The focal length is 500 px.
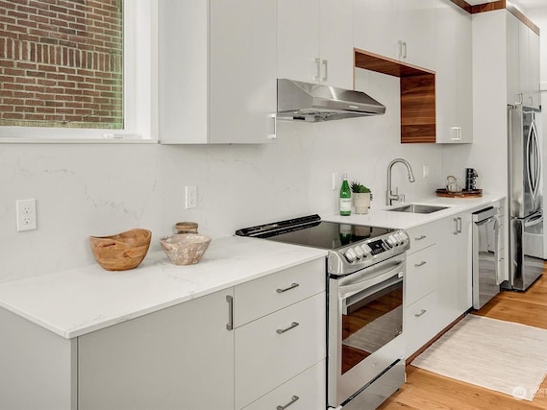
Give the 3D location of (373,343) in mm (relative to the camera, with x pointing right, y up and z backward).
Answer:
(507, -702, -2548)

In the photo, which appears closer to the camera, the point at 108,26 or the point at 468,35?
the point at 108,26

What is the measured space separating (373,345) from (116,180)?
1484 millimetres

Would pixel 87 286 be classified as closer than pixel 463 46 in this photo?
Yes

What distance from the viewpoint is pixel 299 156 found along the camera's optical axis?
10.3ft

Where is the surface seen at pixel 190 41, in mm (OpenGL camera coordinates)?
(-356, 705, -2172)

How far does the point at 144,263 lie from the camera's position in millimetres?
2077

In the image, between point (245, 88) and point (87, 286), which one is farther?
point (245, 88)

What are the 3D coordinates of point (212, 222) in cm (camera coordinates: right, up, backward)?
(-31, -9, -257)

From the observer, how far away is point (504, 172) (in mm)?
4689

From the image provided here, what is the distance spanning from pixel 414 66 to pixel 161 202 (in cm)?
234

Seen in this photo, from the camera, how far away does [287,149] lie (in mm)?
3039

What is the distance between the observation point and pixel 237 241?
2.54 meters

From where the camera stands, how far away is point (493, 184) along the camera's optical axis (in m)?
4.77

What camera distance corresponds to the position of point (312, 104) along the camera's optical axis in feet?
7.95

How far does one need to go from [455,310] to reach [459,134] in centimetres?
168

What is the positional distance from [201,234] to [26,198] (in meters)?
0.79

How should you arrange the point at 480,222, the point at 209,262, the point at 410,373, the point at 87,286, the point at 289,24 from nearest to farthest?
1. the point at 87,286
2. the point at 209,262
3. the point at 289,24
4. the point at 410,373
5. the point at 480,222

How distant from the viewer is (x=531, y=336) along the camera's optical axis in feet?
11.9

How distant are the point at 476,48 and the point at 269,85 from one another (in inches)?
128

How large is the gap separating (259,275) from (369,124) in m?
2.25

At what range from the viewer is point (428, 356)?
328 centimetres

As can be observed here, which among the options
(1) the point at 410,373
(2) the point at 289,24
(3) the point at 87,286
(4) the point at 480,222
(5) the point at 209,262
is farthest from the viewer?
(4) the point at 480,222
